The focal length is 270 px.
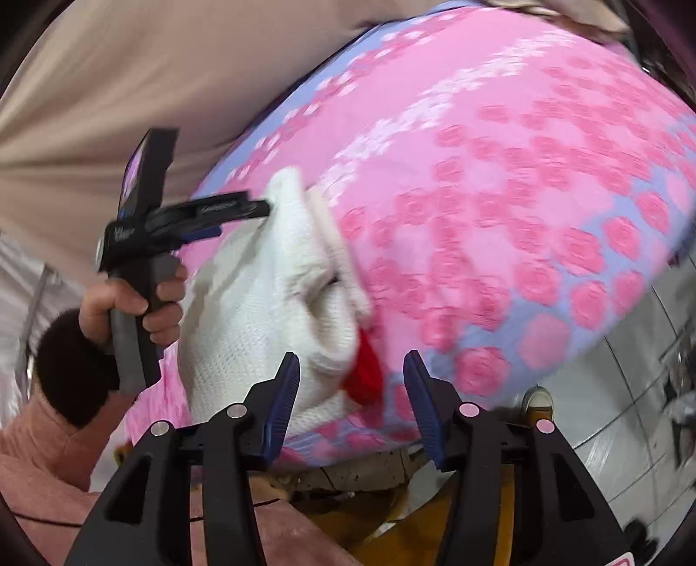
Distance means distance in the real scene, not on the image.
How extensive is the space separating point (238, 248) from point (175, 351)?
0.31 metres

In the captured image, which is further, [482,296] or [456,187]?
[456,187]

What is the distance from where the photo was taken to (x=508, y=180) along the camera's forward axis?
0.581ft

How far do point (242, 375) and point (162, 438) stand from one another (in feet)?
0.46

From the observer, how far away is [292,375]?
10.8 centimetres

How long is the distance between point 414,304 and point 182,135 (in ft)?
2.49

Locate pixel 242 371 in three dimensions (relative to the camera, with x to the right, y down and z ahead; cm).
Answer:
(-8.4, 6.2, 19.6)

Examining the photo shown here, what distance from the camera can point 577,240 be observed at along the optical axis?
0.13 meters

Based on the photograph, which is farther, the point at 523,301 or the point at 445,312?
the point at 445,312

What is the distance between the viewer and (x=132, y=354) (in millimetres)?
151

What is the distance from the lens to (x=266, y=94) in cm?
53.9

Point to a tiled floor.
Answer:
[631, 370]

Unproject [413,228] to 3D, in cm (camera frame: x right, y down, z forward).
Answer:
(5.4, -5.3, 21.6)

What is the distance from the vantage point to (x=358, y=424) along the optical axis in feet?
0.60

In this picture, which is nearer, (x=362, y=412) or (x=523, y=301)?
(x=523, y=301)

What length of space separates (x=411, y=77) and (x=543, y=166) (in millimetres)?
263

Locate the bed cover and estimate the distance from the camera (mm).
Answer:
[522, 196], 166 mm

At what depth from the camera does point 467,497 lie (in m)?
0.04

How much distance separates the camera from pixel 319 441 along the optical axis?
0.654 feet

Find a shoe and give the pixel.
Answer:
[537,399]
